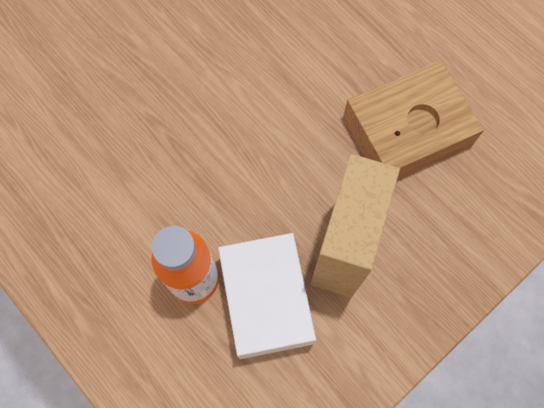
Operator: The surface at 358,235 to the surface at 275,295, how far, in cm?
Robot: about 10.7 cm
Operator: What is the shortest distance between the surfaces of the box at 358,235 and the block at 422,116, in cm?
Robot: about 2.9 cm
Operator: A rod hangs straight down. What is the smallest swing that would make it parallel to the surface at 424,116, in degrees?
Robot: about 89 deg
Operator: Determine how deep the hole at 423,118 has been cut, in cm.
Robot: about 1.1 cm
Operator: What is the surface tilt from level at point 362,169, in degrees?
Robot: about 0 deg
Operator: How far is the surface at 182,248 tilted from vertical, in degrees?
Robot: about 90 deg
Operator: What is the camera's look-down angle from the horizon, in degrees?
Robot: about 72 deg
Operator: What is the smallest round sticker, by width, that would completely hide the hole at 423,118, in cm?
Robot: about 3.0 cm
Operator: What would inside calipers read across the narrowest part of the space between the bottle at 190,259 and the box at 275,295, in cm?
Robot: about 0.5 cm
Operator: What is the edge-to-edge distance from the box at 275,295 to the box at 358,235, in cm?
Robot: about 0.8 cm
